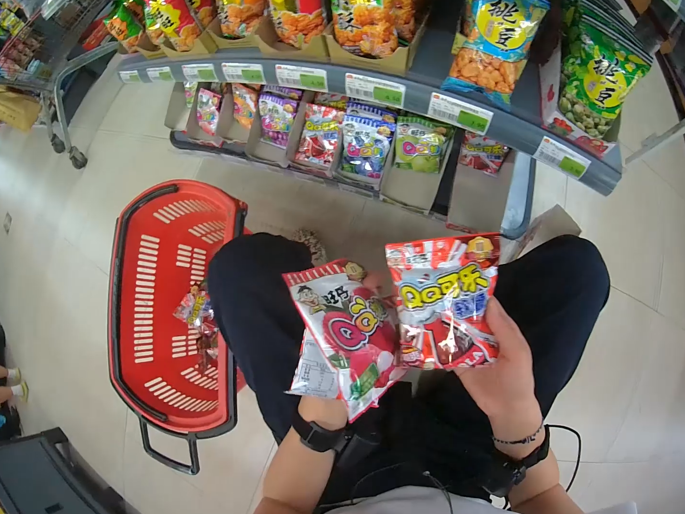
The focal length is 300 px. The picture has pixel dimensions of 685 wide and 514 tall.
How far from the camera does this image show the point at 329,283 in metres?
0.281

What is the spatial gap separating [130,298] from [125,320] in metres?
0.051

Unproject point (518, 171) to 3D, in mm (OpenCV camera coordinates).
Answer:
(396, -192, 561)

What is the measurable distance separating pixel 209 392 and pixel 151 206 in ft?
1.440

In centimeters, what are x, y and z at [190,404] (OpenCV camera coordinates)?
(-31.4, 30.4, 50.0)

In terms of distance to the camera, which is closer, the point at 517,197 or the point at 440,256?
the point at 440,256

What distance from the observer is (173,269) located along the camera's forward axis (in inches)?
25.44

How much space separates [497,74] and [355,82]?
0.598 ft

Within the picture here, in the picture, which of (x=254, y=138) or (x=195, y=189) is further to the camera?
(x=254, y=138)

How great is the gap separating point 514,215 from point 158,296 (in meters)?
0.827

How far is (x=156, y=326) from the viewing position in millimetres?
585

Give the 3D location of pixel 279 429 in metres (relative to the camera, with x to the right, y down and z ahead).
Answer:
(-0.088, 0.244, 0.362)

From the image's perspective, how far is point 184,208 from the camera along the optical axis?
0.572 metres

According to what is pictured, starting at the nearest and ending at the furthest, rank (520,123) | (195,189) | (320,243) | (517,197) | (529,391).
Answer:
(529,391), (520,123), (195,189), (517,197), (320,243)

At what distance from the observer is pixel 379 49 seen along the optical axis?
0.282m

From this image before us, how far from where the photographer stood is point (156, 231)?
0.585 meters

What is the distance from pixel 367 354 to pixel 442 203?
41.3 centimetres

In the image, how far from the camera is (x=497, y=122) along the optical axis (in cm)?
31.0

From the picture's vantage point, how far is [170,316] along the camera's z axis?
0.629 metres

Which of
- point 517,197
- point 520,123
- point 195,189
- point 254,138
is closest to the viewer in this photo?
point 520,123

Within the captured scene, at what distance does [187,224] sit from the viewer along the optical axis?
65.2cm

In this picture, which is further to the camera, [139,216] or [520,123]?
[139,216]

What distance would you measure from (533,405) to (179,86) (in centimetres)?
100.5
